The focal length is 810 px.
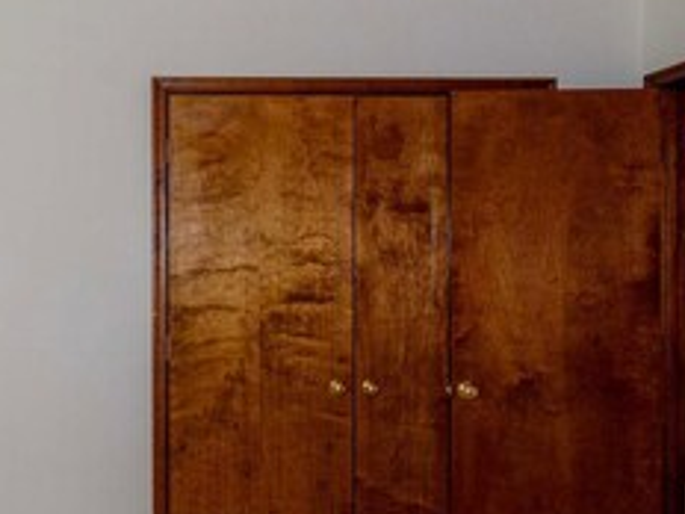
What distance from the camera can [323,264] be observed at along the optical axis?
123 inches

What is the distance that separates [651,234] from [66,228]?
214cm

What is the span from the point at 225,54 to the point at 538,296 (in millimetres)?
1463

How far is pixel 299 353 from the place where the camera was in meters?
3.11

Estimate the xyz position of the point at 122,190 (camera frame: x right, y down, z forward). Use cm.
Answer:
(-84, -25, 297)

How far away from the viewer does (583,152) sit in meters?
3.27

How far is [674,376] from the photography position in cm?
334

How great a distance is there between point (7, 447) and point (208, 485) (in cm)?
78

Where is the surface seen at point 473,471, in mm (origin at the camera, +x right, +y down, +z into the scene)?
(439, 790, 3176)

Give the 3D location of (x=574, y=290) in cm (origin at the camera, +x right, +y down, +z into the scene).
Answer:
(79, 13, 326)

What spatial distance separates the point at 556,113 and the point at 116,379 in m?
1.89

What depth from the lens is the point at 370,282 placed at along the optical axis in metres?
3.18

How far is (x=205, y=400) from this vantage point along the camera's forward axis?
9.88ft

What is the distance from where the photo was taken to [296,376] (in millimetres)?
3105

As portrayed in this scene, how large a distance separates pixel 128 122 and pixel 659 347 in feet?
6.90

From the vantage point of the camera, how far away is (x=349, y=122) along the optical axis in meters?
3.17

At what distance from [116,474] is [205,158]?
4.10ft

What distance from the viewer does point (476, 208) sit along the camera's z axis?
3182 millimetres
